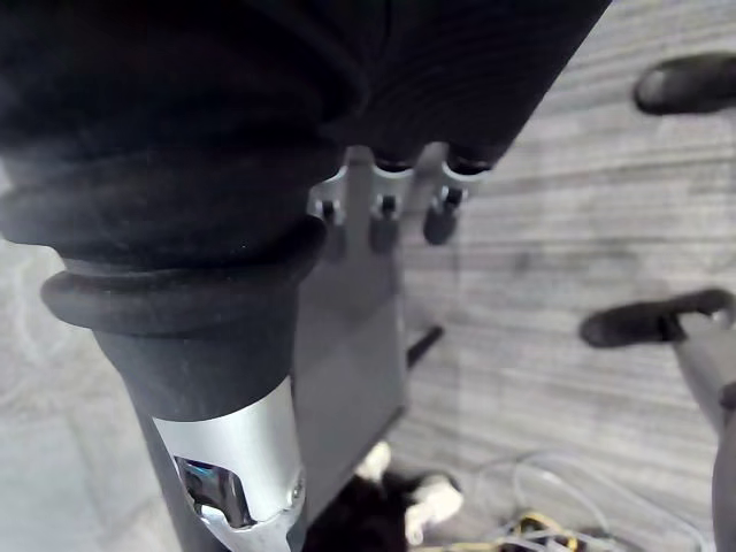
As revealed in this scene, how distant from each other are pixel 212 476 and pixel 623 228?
0.625 metres

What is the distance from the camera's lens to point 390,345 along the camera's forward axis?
1.753 feet

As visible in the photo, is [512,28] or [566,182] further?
[566,182]

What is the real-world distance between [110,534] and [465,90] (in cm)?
33.1

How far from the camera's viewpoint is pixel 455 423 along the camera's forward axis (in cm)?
79.8

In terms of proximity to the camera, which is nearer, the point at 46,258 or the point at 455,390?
the point at 46,258

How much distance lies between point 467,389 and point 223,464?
2.466ft

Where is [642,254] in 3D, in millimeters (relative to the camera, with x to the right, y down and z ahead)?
(416, -52, 511)

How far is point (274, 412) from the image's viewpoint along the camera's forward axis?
0.073 m

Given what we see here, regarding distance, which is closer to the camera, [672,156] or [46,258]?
[46,258]

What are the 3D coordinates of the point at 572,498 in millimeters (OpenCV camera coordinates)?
(421, 416, 688)

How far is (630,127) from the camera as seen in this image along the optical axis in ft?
1.561

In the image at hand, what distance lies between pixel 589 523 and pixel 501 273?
21.05 inches

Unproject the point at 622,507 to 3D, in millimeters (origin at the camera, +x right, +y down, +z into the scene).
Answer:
(486, 405, 637)

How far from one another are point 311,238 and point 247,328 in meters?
0.020

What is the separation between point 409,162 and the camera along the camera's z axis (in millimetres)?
132

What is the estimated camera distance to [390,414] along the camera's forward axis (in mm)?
557

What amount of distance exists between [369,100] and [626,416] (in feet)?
2.407

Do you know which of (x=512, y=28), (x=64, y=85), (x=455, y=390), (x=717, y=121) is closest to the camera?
(x=64, y=85)

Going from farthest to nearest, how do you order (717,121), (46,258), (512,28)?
(717,121)
(46,258)
(512,28)

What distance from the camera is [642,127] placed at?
470 millimetres

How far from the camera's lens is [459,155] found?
5.01 inches

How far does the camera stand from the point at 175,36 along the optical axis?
0.037 meters
